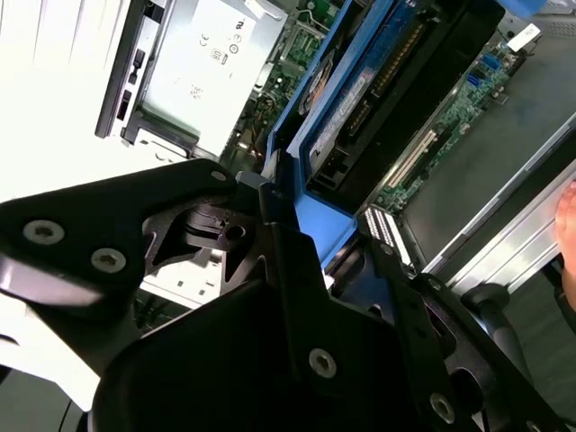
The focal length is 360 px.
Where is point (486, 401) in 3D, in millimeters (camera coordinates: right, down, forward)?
(53, 49, 93)

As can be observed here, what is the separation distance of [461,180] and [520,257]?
25.8cm

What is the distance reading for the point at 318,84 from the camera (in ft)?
0.648

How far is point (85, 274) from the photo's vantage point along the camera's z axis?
63 mm

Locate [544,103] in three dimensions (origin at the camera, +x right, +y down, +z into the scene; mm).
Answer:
(243, -105, 332)

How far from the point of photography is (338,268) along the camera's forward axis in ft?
0.446

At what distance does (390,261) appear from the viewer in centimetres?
12.2

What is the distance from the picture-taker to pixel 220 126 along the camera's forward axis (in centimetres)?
30.3

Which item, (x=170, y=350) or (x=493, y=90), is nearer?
(x=170, y=350)

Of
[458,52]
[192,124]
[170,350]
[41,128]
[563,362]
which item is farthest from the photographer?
[563,362]

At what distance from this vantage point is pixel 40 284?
0.205ft

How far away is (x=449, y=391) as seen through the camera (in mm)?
76

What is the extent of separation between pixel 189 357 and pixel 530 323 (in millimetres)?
2160

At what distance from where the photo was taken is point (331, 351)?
7.0 centimetres

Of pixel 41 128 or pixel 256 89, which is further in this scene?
pixel 41 128

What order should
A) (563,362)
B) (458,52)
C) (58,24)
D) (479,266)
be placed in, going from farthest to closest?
1. (563,362)
2. (479,266)
3. (58,24)
4. (458,52)

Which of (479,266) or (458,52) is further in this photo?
(479,266)

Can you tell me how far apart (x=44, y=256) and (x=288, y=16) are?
0.834 feet

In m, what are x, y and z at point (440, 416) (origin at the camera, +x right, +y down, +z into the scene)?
(0.030, 0.040, 0.070)

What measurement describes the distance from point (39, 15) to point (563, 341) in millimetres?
2371

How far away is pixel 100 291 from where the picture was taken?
63mm

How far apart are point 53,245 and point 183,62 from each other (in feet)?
0.815

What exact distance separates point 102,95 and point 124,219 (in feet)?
0.813
